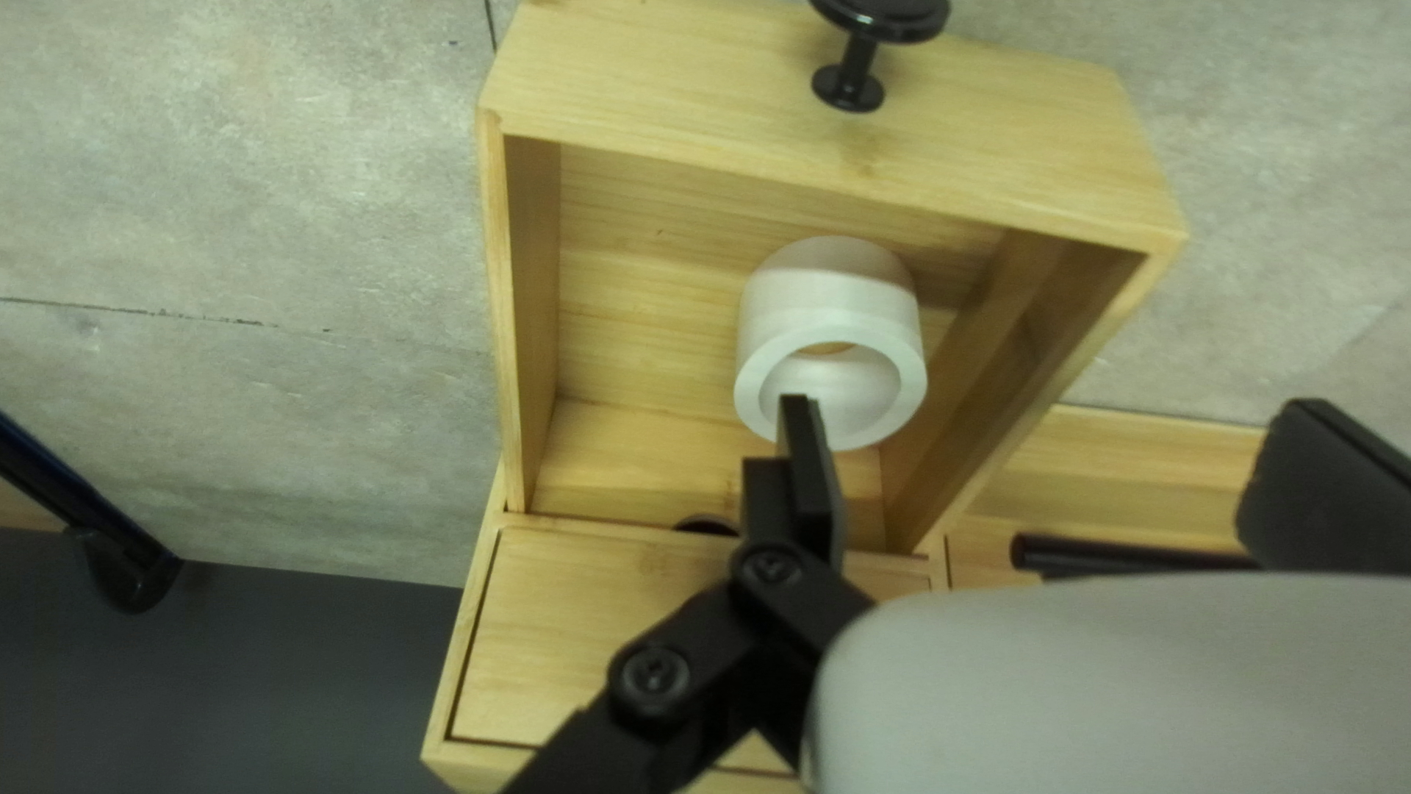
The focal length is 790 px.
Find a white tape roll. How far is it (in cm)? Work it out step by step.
Position in the image: (827, 279)
Opposite edges: (737, 336), (922, 348)
Size in the image = sqrt((922 - 737)^2 + (348 - 336)^2) = 185 px
Real size ≈ 5.8 cm
Distance = focal length * real size / size in the image = 790 * 5.8 / 185 = 24.8 cm
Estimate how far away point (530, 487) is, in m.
0.286
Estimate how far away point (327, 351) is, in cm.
34.8
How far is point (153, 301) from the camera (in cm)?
32.9
